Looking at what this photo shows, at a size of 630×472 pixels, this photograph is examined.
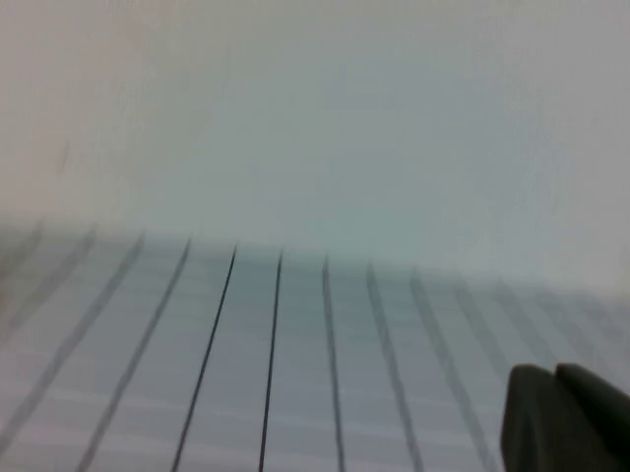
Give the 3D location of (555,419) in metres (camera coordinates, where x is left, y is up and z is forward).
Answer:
(-0.038, -0.026, 0.093)

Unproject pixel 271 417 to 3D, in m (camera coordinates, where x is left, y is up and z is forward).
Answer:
(0.030, -0.120, 0.425)

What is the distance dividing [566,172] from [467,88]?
147mm

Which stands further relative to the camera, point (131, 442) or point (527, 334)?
point (527, 334)

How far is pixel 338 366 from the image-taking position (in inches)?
19.72

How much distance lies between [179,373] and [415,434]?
18.2 centimetres

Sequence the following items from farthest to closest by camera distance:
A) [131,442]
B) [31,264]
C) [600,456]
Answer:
[31,264] > [131,442] > [600,456]

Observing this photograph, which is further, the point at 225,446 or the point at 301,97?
the point at 301,97

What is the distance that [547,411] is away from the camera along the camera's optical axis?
9.6cm

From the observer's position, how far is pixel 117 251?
62.4 centimetres

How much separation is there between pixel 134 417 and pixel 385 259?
1.163 feet

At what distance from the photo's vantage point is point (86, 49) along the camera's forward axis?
22.33 inches

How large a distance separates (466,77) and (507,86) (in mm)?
43

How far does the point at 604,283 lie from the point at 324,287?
33.5 centimetres

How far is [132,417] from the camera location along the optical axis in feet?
1.31

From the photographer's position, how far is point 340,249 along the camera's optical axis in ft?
2.19

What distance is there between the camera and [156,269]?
0.60 m

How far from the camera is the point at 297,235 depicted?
65.7 cm

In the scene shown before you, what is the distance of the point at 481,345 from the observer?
22.80 inches

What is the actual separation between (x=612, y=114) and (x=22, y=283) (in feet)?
1.95

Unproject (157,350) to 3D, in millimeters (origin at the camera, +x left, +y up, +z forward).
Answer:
(124, -81, 477)

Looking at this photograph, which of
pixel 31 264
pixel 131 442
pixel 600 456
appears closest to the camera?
pixel 600 456
